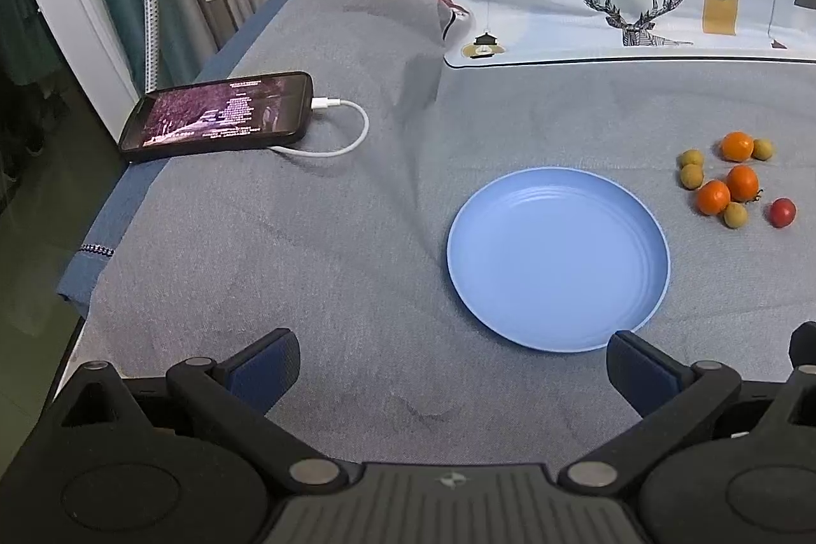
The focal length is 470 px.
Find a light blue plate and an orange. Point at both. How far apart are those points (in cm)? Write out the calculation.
Light blue plate: pixel (559, 261), depth ≈ 41.9 cm
Orange: pixel (711, 198), depth ≈ 43.2 cm
Gap across the image ≈ 17.7 cm
Depth gap = 43.2 − 41.9 = 1.3 cm
Straight-line distance = √(gap across the image² + depth gap²) = √(17.7² + 1.3²) = 17.7 cm
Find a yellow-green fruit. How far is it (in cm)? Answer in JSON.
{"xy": [690, 175], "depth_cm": 46.4}
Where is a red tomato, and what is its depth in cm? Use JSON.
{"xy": [781, 212], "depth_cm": 41.5}
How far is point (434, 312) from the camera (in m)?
0.376
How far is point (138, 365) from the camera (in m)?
0.227
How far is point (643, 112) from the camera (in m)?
0.541
